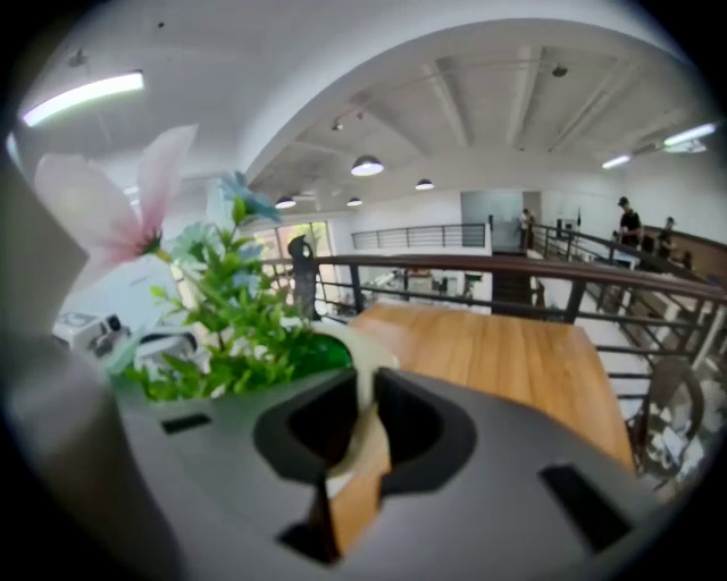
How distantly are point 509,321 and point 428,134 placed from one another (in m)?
5.38

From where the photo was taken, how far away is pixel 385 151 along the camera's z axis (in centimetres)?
441.6

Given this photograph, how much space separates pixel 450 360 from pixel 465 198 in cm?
637.8

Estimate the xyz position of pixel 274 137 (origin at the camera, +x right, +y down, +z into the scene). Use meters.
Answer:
(-0.822, -1.303, 1.104)

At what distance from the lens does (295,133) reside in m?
1.12

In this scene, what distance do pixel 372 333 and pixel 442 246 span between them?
20.897 feet

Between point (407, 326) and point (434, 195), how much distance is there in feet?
20.88

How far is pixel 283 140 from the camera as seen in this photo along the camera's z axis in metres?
1.18

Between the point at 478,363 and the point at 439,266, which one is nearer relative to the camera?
the point at 478,363

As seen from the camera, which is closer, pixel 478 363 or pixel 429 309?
pixel 478 363

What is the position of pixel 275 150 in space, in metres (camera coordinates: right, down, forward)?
(-0.921, -1.353, 1.311)

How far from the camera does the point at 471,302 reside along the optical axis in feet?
2.63

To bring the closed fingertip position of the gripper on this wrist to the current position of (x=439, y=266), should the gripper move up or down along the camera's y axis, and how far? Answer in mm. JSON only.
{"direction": "up", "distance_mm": 151}

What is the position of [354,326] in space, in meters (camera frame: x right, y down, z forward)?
(-0.058, 0.187, 0.763)

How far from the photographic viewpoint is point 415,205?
6.07 metres

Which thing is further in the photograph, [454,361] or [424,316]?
[424,316]

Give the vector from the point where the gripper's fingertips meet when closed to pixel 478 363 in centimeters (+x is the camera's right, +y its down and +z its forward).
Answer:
(34.7, 18.7, 33.2)

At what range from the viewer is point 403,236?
6.71 metres

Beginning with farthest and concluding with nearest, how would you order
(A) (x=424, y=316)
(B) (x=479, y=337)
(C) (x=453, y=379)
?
1. (A) (x=424, y=316)
2. (B) (x=479, y=337)
3. (C) (x=453, y=379)

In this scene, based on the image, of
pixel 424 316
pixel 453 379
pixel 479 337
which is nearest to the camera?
pixel 453 379

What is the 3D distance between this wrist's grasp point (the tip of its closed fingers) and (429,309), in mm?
760

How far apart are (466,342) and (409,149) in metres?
5.90

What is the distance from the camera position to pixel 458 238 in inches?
227.61

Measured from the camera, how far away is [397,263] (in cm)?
95.0

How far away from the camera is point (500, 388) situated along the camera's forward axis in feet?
1.11

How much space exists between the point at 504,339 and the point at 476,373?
21.0 centimetres
